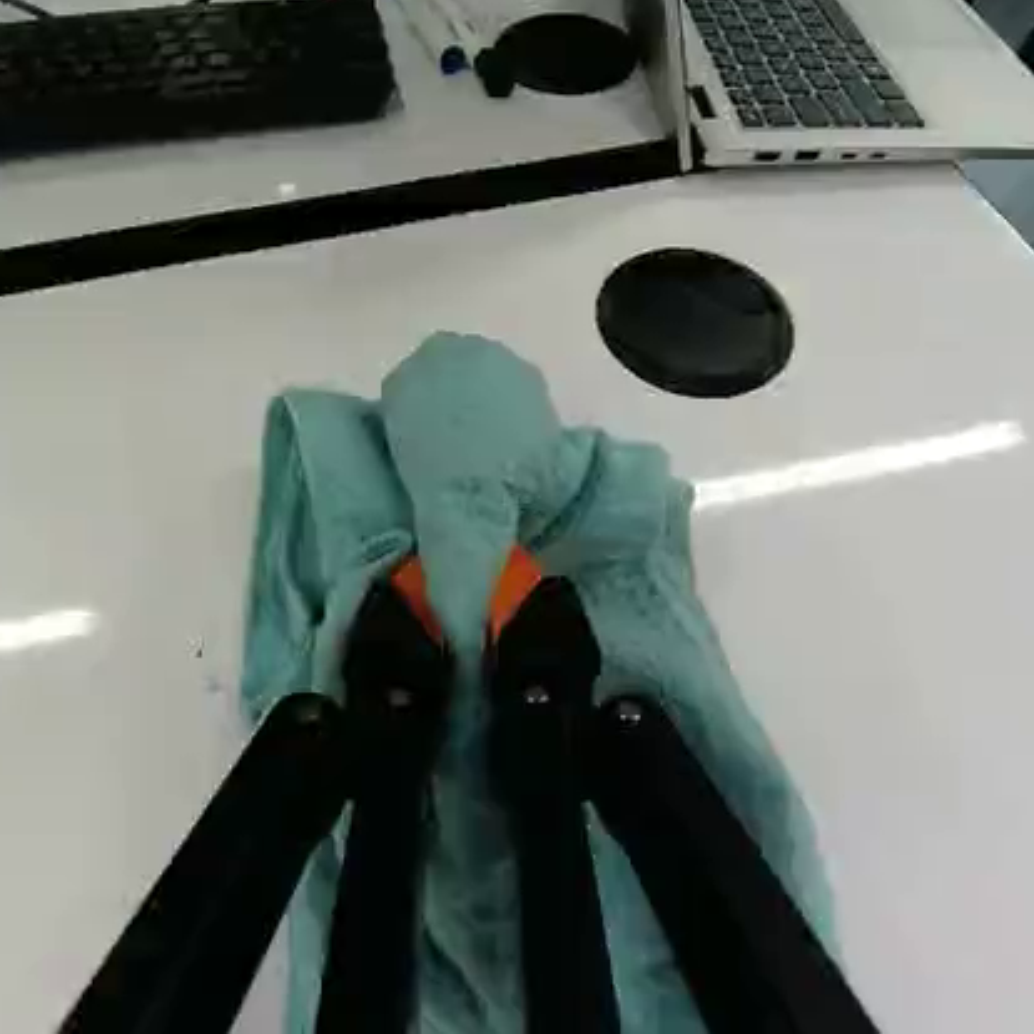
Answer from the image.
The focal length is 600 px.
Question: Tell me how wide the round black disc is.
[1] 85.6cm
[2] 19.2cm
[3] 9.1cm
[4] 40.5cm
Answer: [3]

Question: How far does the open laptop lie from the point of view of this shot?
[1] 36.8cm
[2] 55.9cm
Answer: [1]

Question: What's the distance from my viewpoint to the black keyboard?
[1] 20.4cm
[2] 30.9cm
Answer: [2]

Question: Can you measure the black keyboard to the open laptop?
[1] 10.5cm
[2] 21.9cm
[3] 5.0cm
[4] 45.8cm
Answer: [4]

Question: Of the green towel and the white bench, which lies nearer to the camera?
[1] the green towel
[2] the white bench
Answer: [1]

